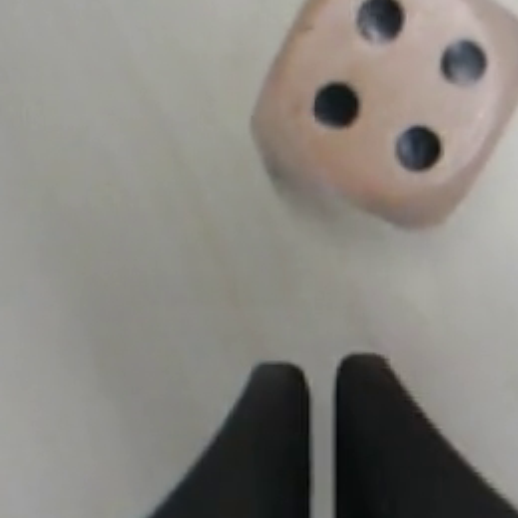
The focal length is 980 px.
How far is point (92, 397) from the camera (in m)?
0.157
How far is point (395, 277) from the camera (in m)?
0.151
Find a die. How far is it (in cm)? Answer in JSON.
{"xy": [399, 72], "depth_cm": 11.9}
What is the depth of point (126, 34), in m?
0.149
